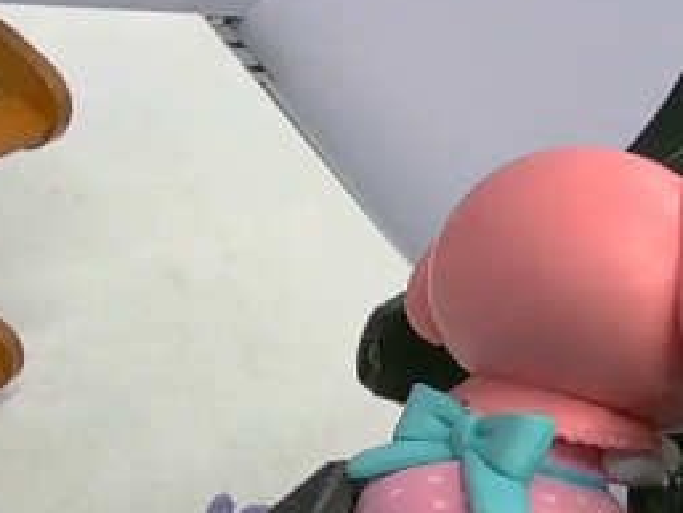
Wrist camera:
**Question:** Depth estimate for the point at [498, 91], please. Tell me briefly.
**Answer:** That's 88 centimeters.

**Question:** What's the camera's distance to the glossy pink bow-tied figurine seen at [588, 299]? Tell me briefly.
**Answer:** I'd estimate 12 centimeters.

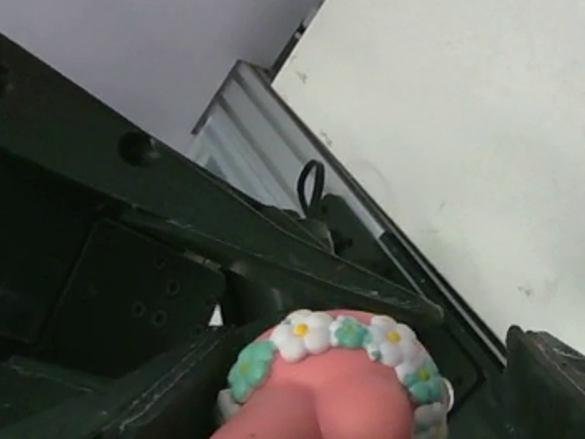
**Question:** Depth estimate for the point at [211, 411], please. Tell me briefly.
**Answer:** That's 13 centimeters.

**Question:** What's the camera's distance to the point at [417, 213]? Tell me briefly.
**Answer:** I'd estimate 48 centimeters.

